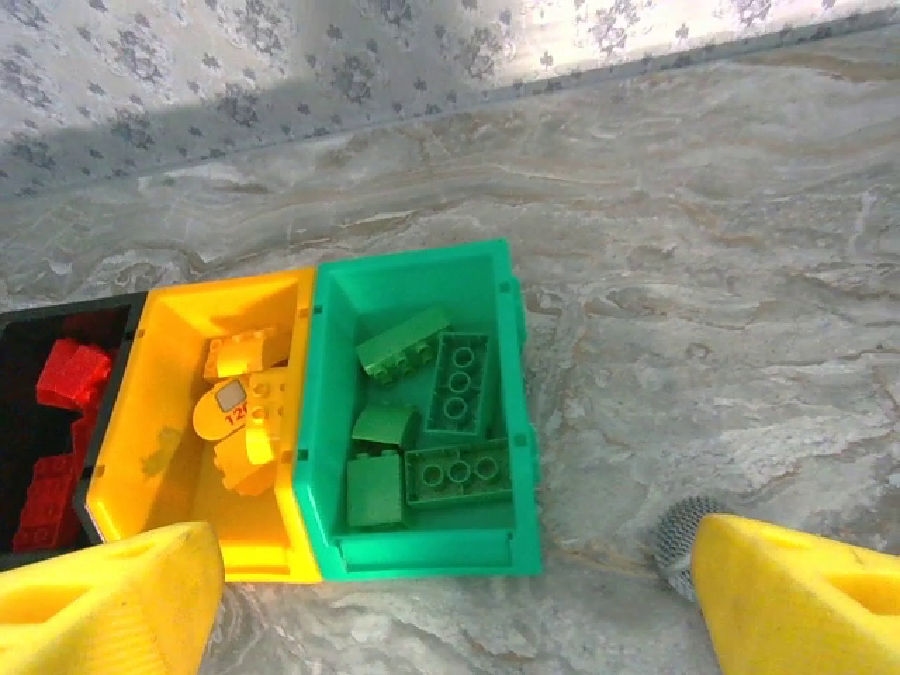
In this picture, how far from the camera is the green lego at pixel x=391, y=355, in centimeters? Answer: It's roughly 35.4 centimeters from the lens.
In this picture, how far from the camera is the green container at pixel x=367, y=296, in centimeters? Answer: It's roughly 35.5 centimeters from the lens.
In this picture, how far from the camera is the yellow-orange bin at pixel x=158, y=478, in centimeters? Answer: It's roughly 33.9 centimeters from the lens.
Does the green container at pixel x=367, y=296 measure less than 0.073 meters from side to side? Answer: No.
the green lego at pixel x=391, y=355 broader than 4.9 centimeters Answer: No.
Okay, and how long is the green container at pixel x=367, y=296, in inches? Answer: It's about 7.1 inches long.
